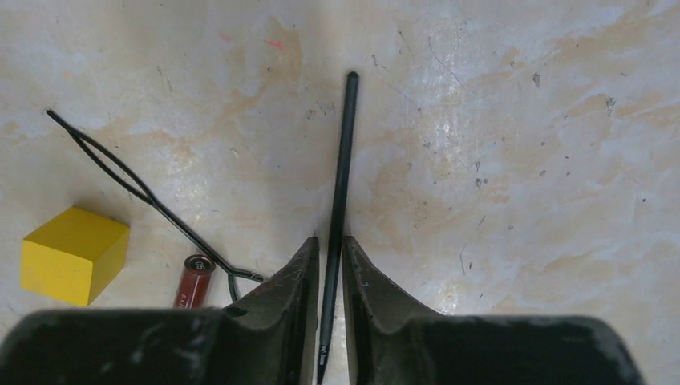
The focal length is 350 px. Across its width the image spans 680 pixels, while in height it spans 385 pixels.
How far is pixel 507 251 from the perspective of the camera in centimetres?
15.2

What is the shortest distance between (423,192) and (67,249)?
0.447 ft

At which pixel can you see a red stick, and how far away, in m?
[193,282], 0.147 m

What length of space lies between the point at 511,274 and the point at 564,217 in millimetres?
34

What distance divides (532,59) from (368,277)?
0.093 meters

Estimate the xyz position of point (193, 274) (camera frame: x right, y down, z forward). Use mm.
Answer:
(-62, 34, 145)

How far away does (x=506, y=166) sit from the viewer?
135 millimetres

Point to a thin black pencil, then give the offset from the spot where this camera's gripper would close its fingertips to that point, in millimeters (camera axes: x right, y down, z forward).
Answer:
(340, 161), offset (4, -33, -15)

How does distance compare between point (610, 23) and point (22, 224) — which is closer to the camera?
point (610, 23)

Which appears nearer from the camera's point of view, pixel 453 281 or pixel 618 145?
pixel 618 145

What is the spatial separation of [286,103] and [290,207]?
0.042 m

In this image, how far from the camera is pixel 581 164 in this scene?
0.440 feet

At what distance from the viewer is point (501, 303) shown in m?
0.165

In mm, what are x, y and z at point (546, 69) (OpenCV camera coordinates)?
(71, -43, 119)

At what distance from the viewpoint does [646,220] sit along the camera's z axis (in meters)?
0.144

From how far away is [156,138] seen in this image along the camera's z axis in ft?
0.431

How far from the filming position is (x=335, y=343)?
0.581ft

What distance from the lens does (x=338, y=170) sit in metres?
0.136

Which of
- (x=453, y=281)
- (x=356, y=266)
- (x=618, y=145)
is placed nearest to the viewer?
(x=356, y=266)
